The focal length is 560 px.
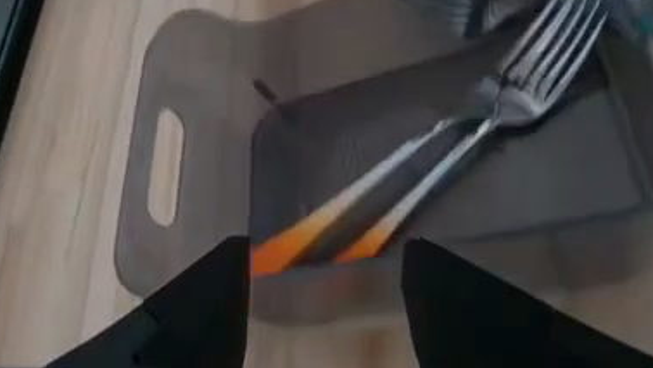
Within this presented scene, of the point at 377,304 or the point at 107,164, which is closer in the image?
the point at 377,304

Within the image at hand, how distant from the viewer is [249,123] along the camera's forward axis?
0.317 m

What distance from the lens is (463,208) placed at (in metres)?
0.248

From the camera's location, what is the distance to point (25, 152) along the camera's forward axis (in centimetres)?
41.8

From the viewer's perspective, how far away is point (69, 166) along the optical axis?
386 mm

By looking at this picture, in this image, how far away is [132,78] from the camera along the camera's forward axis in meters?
0.397

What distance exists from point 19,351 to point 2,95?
0.766 feet

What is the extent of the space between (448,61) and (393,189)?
7.7 centimetres

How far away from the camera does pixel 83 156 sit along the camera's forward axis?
38.4 centimetres

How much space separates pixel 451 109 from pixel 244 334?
0.197m

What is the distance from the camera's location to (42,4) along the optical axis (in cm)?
50.8

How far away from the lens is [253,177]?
30.4 cm

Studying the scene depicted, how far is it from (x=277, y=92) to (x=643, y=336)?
21.2 cm

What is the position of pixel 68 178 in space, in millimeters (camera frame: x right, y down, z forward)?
(-182, -4, 381)

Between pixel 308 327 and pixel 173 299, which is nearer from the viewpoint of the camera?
pixel 173 299

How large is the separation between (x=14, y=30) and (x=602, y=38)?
1.534 ft

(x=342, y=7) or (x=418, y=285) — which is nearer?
(x=418, y=285)

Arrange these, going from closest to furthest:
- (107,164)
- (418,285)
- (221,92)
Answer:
1. (418,285)
2. (221,92)
3. (107,164)

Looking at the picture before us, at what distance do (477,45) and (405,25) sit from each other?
4.5cm

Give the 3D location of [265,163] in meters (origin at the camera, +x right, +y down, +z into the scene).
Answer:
(-0.034, -0.011, 0.305)

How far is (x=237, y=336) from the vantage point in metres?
0.089

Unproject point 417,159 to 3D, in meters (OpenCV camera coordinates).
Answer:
(0.040, -0.011, 0.252)

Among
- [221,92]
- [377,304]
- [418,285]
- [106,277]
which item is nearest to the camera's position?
[418,285]
